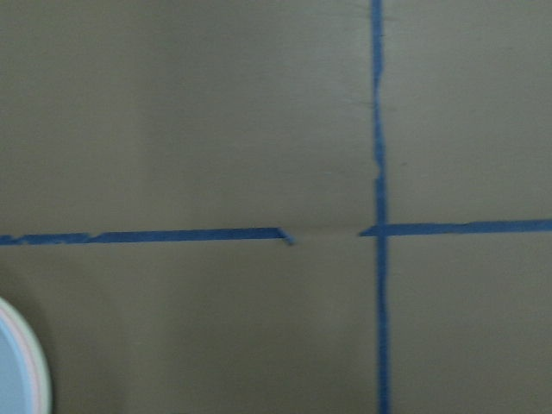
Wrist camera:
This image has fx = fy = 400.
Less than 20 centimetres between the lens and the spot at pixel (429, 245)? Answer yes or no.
no

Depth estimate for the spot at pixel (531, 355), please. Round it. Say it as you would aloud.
thirty-three centimetres

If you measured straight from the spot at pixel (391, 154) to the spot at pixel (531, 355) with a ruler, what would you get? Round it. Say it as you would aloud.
twenty-one centimetres

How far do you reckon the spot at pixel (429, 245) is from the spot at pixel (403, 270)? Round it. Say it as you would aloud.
three centimetres

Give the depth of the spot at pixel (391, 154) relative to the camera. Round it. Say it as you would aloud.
thirty-six centimetres

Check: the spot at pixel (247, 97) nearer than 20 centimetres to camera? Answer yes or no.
no

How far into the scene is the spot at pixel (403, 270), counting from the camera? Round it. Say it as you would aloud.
thirty-five centimetres

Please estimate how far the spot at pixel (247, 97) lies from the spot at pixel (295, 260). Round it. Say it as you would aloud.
sixteen centimetres

